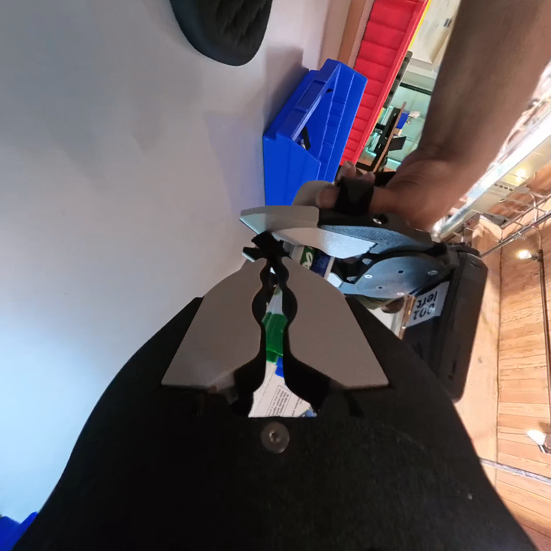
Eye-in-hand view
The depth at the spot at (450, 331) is 14.2 cm.
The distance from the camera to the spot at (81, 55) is 12.3 cm.
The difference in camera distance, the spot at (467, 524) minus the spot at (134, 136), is -13.0 cm.
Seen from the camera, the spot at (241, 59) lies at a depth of 21.6 cm.
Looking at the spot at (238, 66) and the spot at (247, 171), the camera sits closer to the spot at (238, 66).
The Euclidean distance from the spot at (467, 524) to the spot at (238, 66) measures 33.2 cm.
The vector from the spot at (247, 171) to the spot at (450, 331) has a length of 33.2 cm.
